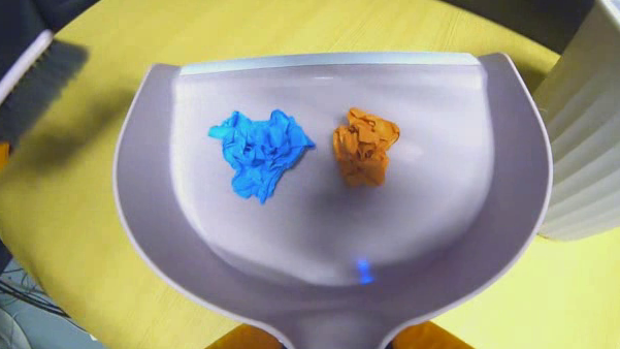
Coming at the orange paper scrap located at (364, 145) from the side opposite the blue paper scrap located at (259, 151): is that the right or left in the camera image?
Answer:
right
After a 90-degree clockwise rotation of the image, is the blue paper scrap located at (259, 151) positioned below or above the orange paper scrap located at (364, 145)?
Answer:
above
